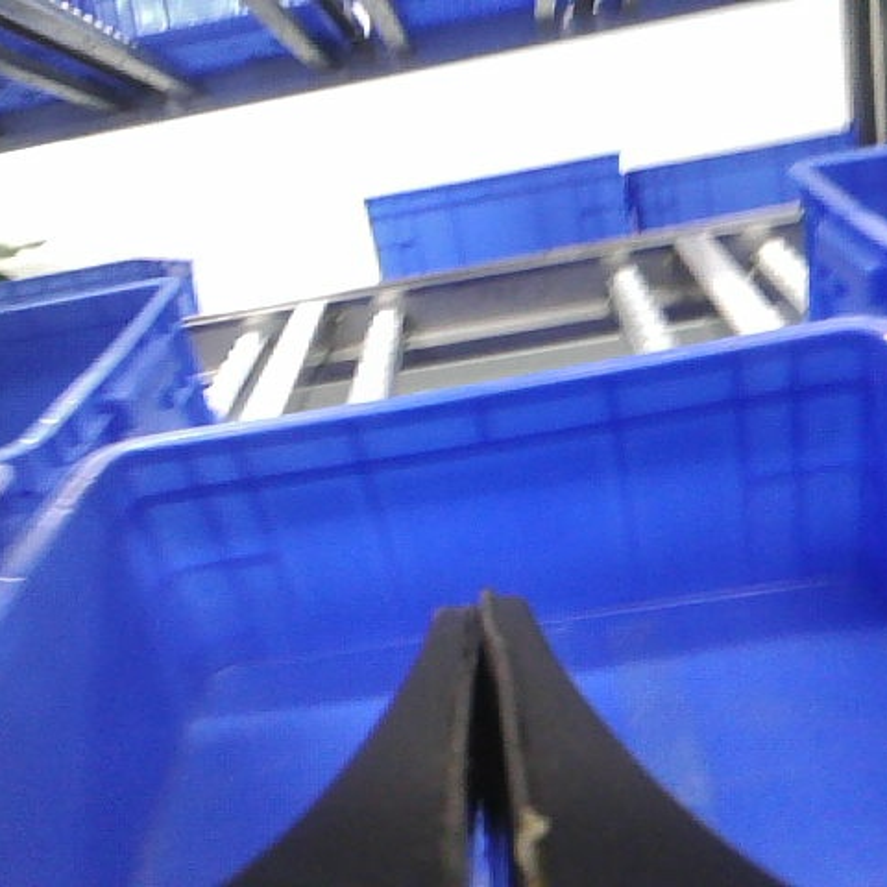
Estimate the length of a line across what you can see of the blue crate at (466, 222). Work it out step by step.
True size ≈ 42.0 cm
Edges: (376, 239), (624, 195)
Size in the image = √((624 − 376)² + (239 − 195)²) = 252 px
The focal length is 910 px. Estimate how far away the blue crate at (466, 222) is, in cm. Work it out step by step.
Distance = focal length × true size ÷ size in the image = 910 × 42.0 ÷ 252 = 151.7 cm
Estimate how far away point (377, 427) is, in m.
0.484
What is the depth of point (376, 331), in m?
1.119
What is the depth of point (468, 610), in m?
0.111
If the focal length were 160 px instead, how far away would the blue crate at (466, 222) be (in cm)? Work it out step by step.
Distance = focal length × true size ÷ size in the image = 160 × 42.0 ÷ 252 = 26.7 cm
